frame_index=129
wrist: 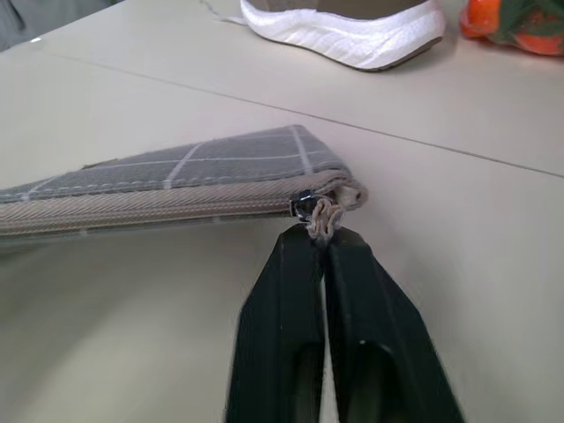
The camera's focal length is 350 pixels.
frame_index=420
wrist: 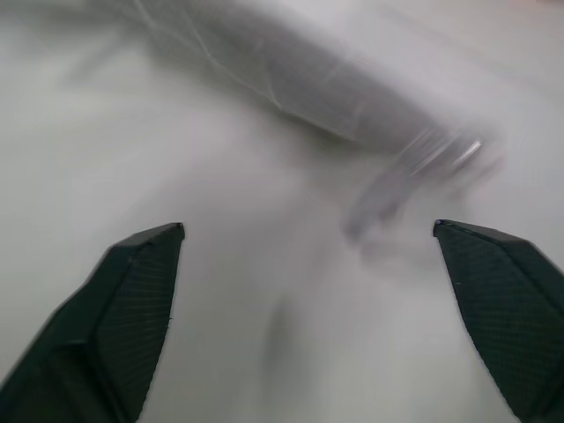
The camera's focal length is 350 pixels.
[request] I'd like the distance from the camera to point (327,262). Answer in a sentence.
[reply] The z-distance from the camera to point (327,262) is 15.9 centimetres.
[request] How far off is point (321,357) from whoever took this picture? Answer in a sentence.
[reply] The image puts point (321,357) at a depth of 13.3 centimetres.
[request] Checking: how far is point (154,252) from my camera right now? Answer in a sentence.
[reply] Relative to the camera, point (154,252) sits at a depth of 7.9 centimetres.
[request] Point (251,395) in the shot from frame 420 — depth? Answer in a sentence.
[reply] Relative to the camera, point (251,395) in the shot from frame 420 sits at a depth of 12.1 centimetres.
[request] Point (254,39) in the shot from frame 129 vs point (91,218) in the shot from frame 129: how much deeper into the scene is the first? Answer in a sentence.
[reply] Relative to point (91,218) in the shot from frame 129, point (254,39) in the shot from frame 129 is further back by 31.7 centimetres.
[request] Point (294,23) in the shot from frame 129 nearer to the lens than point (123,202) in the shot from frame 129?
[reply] nope
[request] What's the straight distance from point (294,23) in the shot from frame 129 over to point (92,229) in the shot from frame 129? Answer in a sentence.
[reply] The distance of point (294,23) in the shot from frame 129 from point (92,229) in the shot from frame 129 is about 31.1 centimetres.
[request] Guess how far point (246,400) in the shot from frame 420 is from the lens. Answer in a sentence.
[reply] Point (246,400) in the shot from frame 420 sits 11.9 centimetres from the camera.
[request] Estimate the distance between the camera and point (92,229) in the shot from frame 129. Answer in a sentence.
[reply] The depth of point (92,229) in the shot from frame 129 is 8.8 centimetres.
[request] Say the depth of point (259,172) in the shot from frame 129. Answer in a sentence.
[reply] Point (259,172) in the shot from frame 129 appears at a camera distance of 9.4 centimetres.
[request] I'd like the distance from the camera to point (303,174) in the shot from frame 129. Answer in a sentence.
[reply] The depth of point (303,174) in the shot from frame 129 is 9.1 centimetres.
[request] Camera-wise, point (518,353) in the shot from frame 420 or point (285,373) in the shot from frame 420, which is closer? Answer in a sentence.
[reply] Out of point (518,353) in the shot from frame 420 and point (285,373) in the shot from frame 420, closest to the camera is point (518,353) in the shot from frame 420.
